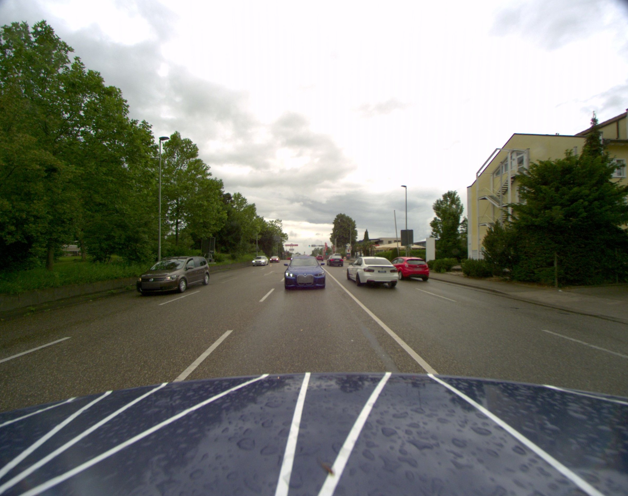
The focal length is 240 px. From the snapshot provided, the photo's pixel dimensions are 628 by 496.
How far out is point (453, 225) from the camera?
37844mm

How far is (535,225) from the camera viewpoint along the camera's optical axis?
10688mm

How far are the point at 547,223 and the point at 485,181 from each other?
25.0 meters

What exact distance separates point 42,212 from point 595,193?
20.2 m

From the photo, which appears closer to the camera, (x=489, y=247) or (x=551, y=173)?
(x=551, y=173)

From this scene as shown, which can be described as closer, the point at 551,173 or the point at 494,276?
the point at 551,173

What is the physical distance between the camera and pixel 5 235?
6463mm

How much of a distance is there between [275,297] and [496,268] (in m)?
11.8

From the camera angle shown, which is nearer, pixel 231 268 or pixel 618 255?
pixel 618 255

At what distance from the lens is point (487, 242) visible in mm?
13073

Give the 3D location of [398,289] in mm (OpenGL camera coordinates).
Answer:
(3432, -1733, -9871)

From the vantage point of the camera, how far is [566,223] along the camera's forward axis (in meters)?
10.0

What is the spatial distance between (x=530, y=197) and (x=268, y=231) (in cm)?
5308

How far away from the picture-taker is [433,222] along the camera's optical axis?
3919 cm

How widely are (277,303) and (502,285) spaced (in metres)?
11.6

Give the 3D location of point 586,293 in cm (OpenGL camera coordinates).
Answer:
(1064, -180, -959)

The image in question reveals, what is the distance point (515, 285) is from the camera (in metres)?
12.1

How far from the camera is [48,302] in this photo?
7767mm

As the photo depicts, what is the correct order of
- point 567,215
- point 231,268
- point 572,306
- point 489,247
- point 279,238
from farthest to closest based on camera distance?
point 279,238 > point 231,268 > point 489,247 > point 567,215 > point 572,306

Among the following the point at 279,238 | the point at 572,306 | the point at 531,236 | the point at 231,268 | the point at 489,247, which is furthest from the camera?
the point at 279,238

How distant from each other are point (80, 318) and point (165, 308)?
2.13 m

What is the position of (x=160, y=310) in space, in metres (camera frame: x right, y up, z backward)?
(-4.96, -2.00, -7.49)

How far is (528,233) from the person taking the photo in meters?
11.4
